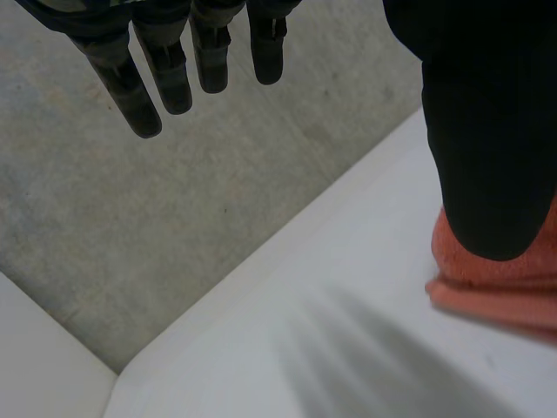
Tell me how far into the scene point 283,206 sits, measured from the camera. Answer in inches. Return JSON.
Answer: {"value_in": 27.3}
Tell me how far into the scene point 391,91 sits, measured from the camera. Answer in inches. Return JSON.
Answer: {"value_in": 28.4}
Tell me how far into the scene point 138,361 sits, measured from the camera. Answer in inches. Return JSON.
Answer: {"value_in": 24.0}
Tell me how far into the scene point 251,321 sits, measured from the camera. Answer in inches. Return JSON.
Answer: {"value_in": 17.1}
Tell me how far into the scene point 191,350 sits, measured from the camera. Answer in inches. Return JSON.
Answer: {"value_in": 19.4}
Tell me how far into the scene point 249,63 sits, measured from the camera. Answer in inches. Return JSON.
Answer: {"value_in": 25.5}
